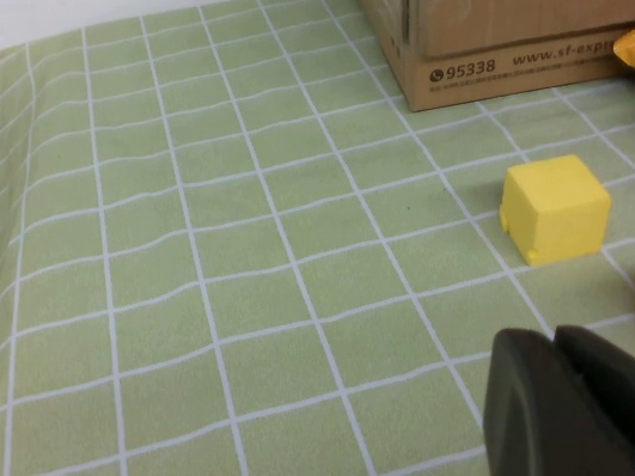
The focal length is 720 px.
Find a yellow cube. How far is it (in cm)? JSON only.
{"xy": [556, 206], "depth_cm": 34.5}
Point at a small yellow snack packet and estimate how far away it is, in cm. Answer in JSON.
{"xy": [630, 48], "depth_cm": 43.8}
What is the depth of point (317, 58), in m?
0.551
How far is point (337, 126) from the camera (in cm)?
48.0
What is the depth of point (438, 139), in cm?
45.6
